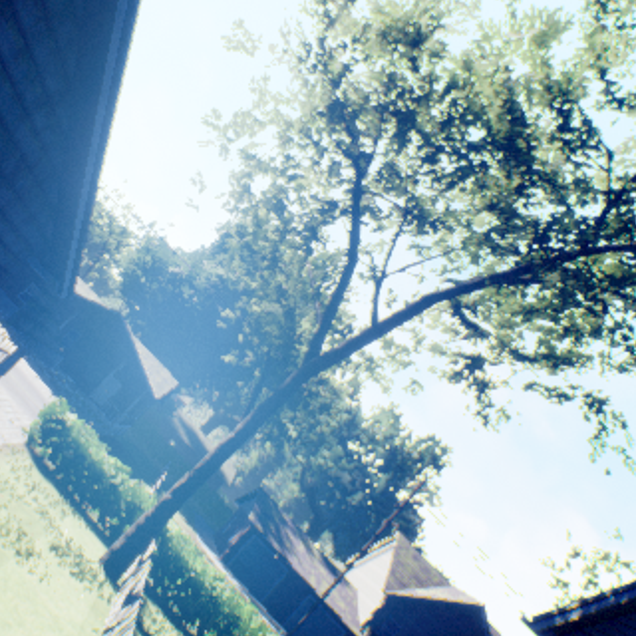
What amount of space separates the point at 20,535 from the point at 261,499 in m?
38.9

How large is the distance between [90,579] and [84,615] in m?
2.19

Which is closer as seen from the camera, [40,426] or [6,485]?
[6,485]

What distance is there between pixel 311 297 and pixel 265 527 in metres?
30.9

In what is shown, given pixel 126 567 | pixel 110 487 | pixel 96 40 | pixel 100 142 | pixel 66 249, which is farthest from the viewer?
pixel 110 487

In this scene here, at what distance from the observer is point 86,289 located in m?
52.8

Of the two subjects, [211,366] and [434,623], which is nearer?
[434,623]

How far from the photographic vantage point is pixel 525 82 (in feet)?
47.6

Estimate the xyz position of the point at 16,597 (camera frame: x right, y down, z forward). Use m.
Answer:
(-5.71, 5.23, 11.77)

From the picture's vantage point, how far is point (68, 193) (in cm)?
804

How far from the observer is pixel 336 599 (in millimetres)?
49497

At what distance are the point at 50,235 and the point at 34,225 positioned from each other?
0.74 m

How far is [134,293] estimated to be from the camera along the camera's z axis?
72141 millimetres

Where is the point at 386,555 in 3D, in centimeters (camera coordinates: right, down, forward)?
(474, 1852, 5536)

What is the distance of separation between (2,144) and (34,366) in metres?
38.2

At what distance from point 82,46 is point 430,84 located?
13157mm

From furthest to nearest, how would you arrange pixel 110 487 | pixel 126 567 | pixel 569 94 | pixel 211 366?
pixel 211 366
pixel 110 487
pixel 126 567
pixel 569 94

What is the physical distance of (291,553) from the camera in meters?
48.9

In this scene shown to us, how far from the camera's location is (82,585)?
1573 centimetres

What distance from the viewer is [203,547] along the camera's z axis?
44.3 meters

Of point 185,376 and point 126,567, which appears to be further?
point 185,376

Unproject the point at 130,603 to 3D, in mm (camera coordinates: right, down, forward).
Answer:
(-4264, 6261, 14366)

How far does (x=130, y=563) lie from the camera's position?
61.6 feet
